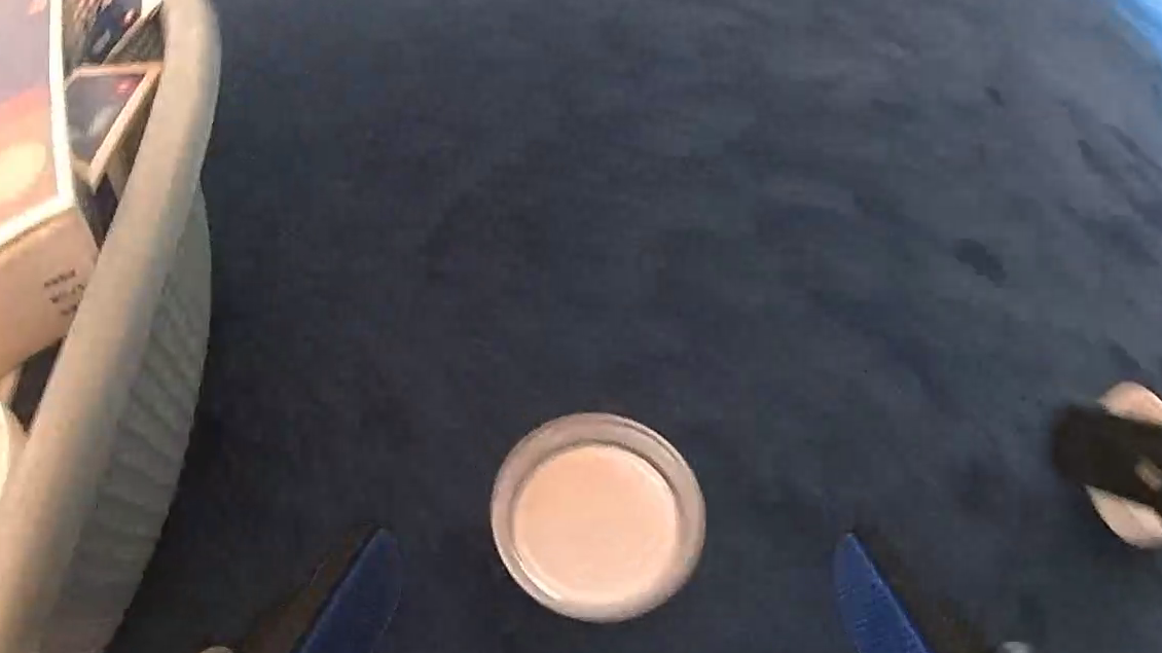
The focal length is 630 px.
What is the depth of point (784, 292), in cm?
16.6
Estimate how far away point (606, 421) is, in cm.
14.4
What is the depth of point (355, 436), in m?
0.142
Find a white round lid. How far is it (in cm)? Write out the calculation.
Location: (598, 518)
Edges: (489, 518), (705, 518)
Span in pixels = 705 - 489 = 216 px
Real span ≈ 4.7 cm
Distance = focal length · real span / span in pixels = 630 · 4.7 / 216 = 13.7 cm
